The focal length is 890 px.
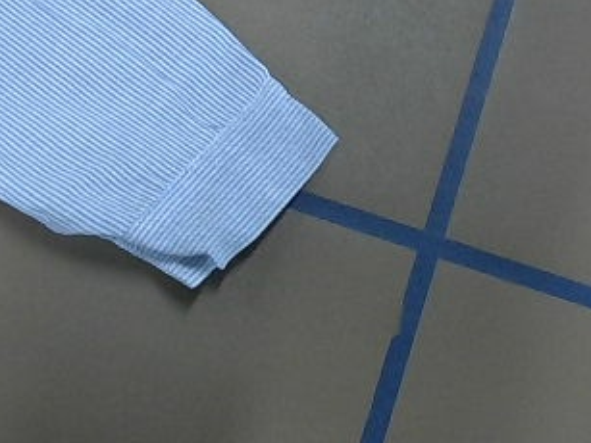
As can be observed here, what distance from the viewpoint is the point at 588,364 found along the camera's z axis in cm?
40.0

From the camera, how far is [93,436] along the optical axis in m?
0.382

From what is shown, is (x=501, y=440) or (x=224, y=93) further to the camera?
(x=224, y=93)

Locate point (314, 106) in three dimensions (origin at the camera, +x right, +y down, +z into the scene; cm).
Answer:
(0.9, -5.4, 42.0)

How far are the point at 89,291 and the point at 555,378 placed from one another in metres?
0.211

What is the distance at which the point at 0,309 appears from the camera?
391 mm

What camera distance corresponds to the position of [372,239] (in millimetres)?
407

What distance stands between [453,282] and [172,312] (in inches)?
5.01

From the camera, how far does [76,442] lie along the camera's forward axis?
0.381 meters

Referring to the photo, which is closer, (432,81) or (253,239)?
(253,239)

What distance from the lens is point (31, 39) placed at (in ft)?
1.372

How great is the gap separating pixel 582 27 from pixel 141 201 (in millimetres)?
229

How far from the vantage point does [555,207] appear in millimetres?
414

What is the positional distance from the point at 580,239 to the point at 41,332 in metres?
0.247

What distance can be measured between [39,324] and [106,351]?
3.2 centimetres

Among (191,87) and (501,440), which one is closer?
(501,440)

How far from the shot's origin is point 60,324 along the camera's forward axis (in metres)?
0.391

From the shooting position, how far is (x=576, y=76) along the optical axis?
1.407 feet

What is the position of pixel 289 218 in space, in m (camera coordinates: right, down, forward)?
(-0.003, -0.001, 0.408)

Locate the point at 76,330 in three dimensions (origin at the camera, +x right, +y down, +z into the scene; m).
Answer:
(-0.096, 0.048, 0.391)

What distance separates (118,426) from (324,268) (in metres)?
0.113
